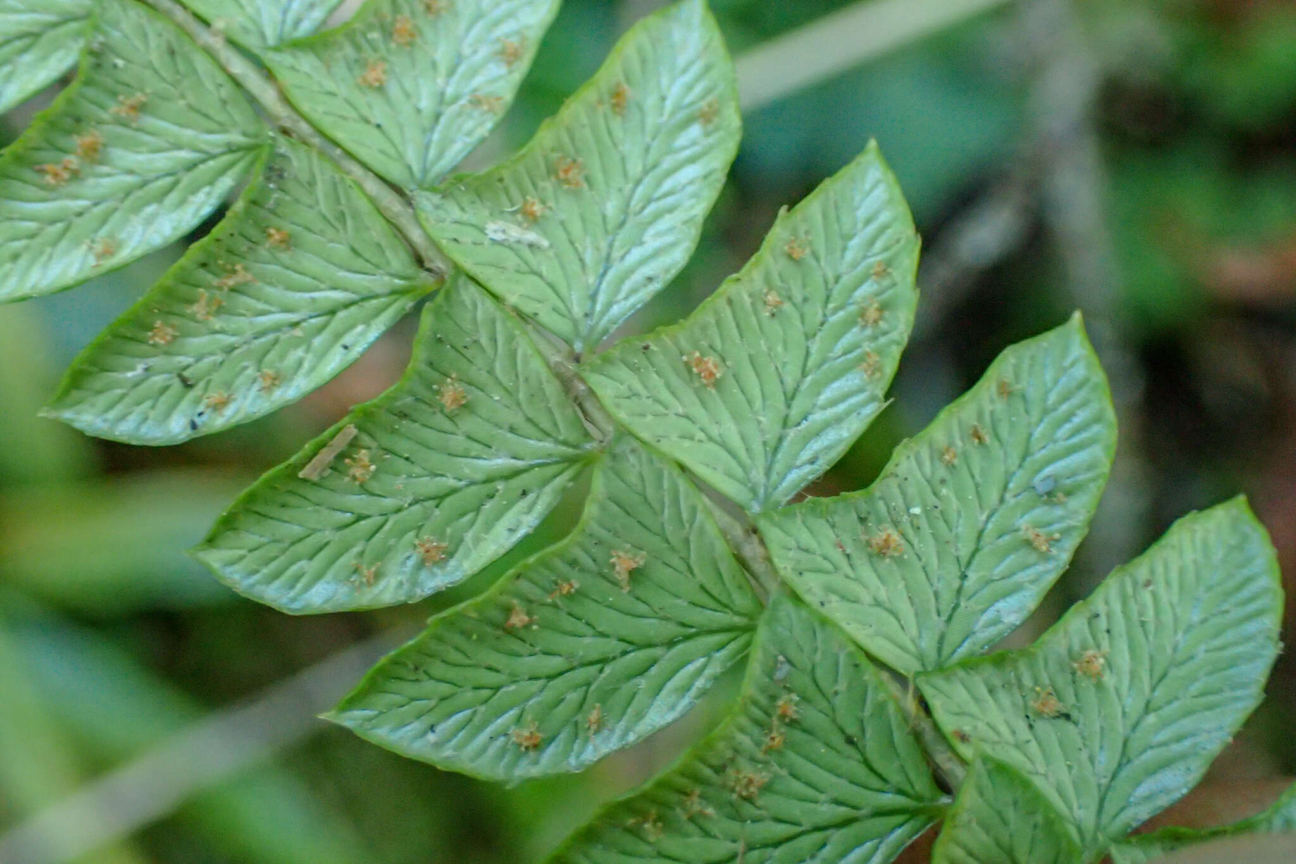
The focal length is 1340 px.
- Would you mind estimating how wide the green leaflet @ 572,638 is? Roughly is fine.
- 10 mm.
